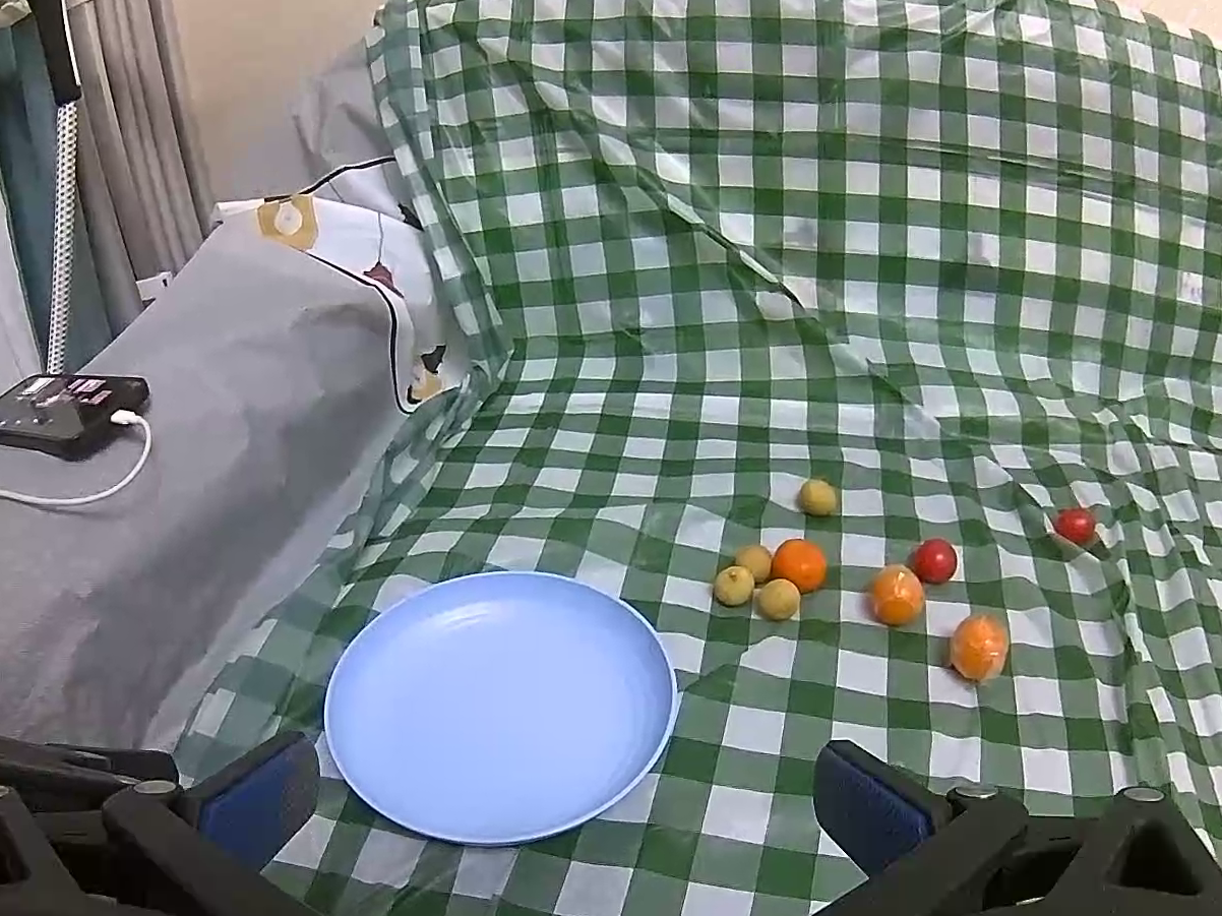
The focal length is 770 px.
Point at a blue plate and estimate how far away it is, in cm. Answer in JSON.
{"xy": [497, 706], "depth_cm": 43.5}
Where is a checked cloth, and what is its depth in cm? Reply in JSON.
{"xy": [977, 251], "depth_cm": 60.5}
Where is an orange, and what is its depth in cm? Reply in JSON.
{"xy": [796, 563], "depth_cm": 49.3}
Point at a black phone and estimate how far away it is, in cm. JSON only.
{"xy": [51, 412], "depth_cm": 41.5}
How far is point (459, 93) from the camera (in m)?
0.65
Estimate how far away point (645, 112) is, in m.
0.63
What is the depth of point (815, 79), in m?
0.57
